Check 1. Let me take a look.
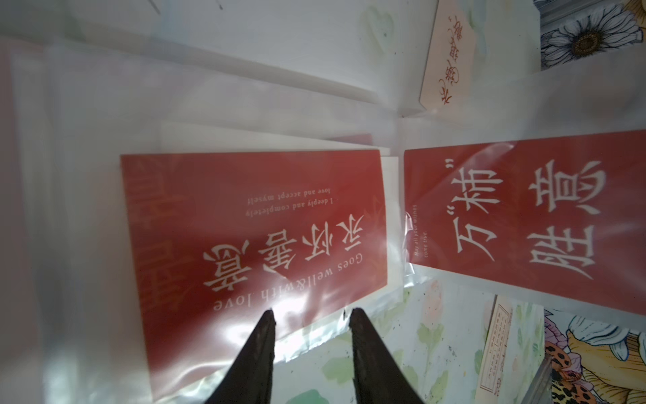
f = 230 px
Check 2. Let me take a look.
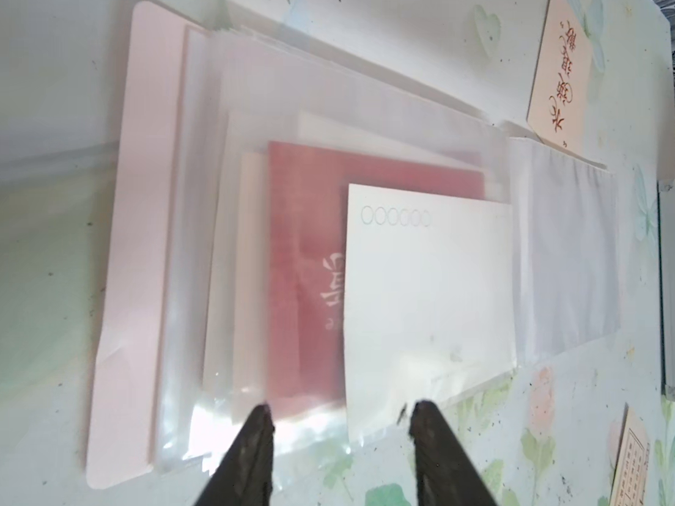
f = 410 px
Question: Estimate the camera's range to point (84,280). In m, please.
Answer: 0.130 metres

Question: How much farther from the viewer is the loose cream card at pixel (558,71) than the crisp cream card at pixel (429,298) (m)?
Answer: 0.131 metres

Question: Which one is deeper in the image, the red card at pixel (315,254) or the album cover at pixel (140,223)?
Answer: The red card

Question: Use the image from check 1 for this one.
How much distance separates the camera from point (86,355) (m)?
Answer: 0.089 metres

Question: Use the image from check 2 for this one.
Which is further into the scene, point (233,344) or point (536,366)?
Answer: Point (536,366)

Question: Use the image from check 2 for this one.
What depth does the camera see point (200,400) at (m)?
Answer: 0.151 metres

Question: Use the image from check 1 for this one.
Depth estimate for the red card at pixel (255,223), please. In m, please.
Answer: 0.114 metres

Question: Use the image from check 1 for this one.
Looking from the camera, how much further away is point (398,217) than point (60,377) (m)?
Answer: 0.101 metres

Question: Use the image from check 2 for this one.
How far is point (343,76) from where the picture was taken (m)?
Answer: 0.189 metres

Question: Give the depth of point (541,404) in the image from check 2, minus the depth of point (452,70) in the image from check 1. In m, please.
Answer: 0.053 metres

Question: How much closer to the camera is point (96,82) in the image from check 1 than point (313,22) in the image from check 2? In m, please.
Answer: 0.087 metres

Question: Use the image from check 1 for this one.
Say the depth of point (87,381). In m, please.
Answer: 0.089 metres

